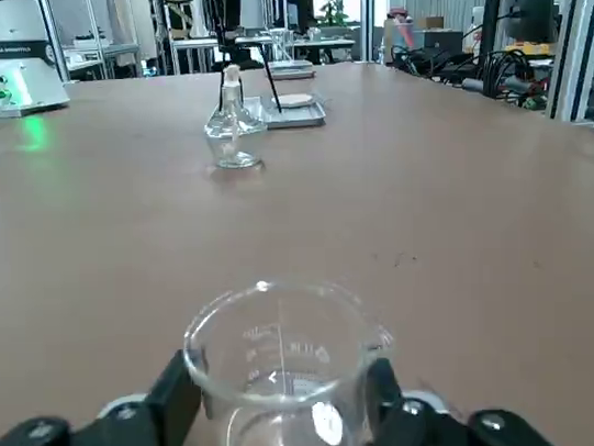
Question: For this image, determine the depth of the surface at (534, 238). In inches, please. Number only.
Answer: 13

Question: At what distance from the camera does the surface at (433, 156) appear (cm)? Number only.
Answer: 52

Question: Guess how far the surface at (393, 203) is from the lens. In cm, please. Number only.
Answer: 40

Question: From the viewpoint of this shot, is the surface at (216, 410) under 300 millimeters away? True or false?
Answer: True

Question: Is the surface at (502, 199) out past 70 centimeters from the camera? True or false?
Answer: False

